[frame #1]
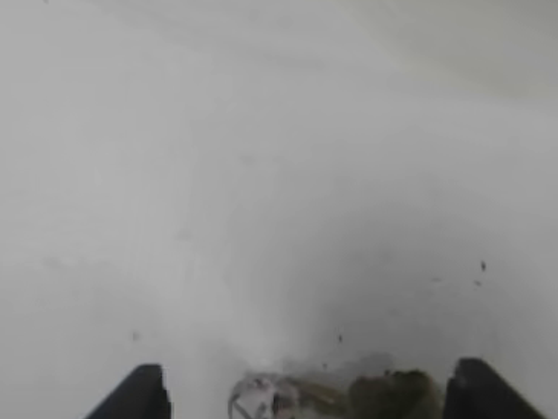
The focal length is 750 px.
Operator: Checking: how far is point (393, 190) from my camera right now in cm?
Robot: It's 14.8 centimetres away.
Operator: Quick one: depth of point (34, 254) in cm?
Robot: Close to 15.5 centimetres.
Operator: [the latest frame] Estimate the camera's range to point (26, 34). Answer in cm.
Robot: 16.0 centimetres from the camera.
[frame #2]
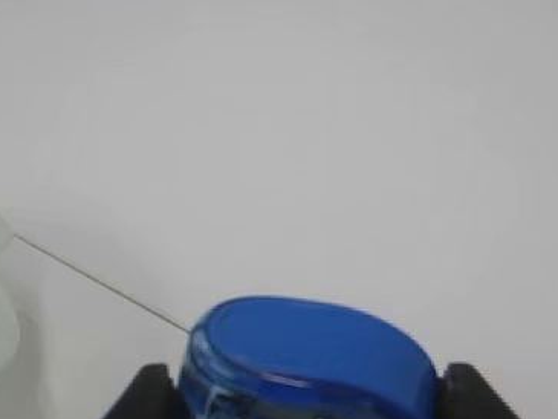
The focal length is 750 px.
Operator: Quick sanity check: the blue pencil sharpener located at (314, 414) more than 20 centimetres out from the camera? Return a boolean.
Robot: false
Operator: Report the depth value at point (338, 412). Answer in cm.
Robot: About 10.4 centimetres.
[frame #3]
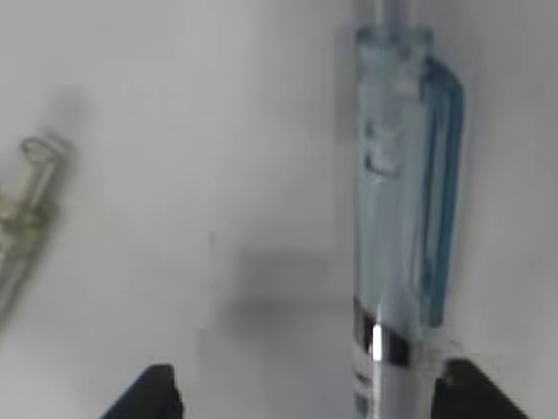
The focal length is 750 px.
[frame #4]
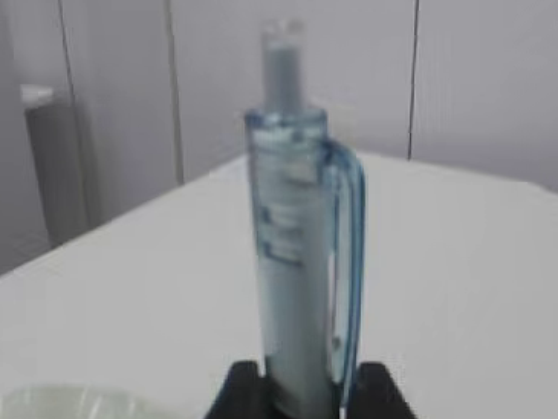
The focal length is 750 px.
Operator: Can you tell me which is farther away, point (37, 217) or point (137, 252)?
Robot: Point (37, 217), I'd say.
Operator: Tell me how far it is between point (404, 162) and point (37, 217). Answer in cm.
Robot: roughly 79.0 centimetres
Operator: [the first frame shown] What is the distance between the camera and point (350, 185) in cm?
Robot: It's 14.9 centimetres away.
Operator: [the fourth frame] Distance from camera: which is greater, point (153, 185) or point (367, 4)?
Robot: Point (153, 185).
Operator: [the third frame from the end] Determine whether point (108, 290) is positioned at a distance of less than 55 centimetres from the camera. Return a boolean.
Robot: true
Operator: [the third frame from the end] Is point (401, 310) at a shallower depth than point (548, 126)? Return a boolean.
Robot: true
